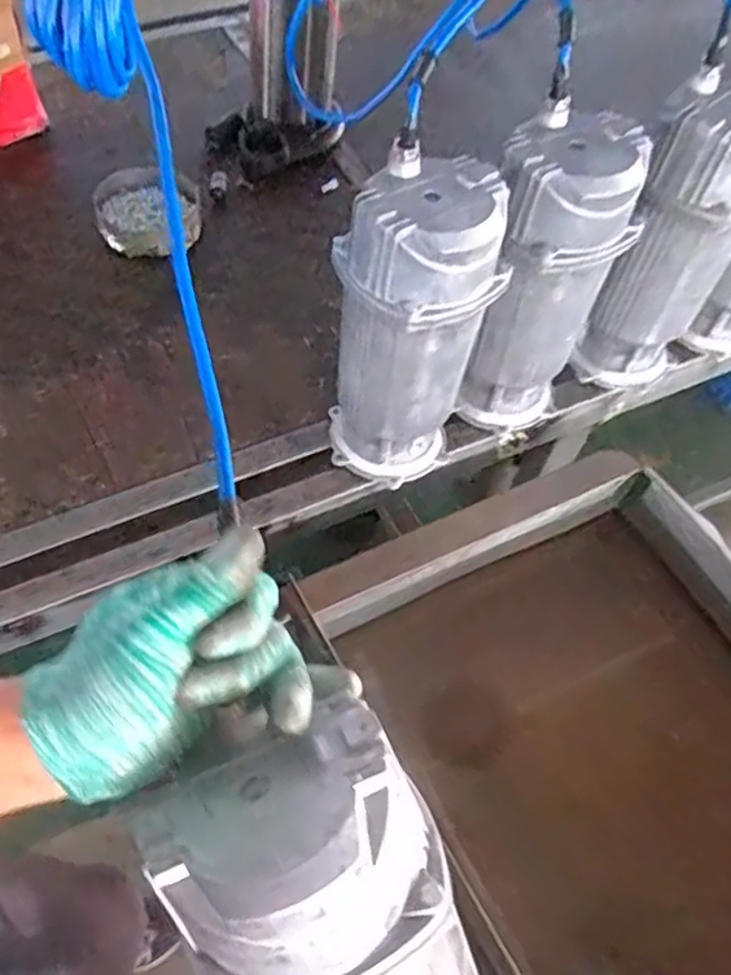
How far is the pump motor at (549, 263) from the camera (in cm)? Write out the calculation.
Edges: (587, 114), (528, 426)
Physical size: about 31.6 cm
Size in pixels = sqrt((587 - 528)^2 + (426 - 114)^2) = 318 px
Focal length: about 720 px
Distance from the camera = focal length * physical size / size in pixels = 720 * 31.6 / 318 = 71.5 cm
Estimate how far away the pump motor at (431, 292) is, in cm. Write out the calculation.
Edges: (468, 157), (344, 467)
Physical size: about 31.7 cm
Size in pixels = sqrt((468 - 344)^2 + (467 - 157)^2) = 334 px
Distance from the camera = focal length * physical size / size in pixels = 720 * 31.7 / 334 = 68.3 cm
